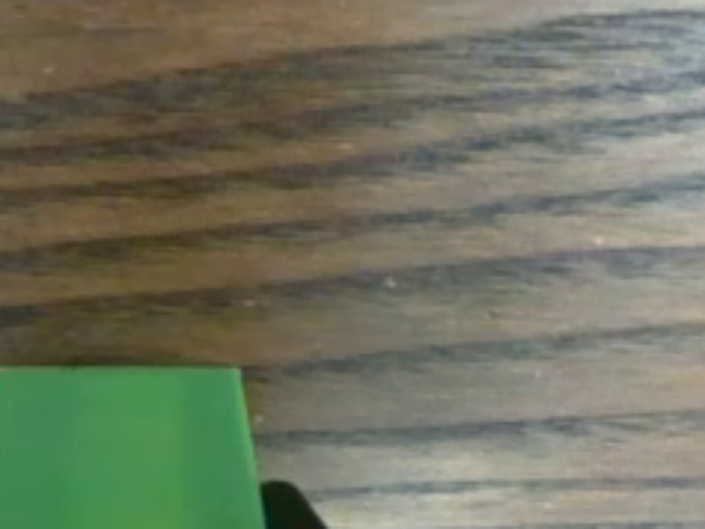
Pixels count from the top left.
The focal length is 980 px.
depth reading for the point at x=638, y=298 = 105 mm.
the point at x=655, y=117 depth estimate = 96 mm.
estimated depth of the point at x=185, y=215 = 93 mm.
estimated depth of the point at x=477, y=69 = 91 mm.
